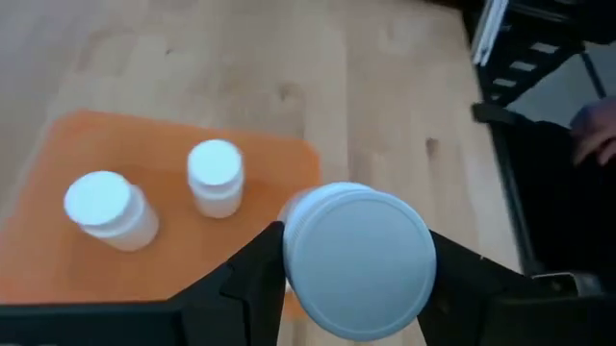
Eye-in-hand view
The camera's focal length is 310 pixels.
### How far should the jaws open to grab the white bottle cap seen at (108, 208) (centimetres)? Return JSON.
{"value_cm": 3.9}

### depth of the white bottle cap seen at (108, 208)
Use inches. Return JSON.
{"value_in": 7.2}

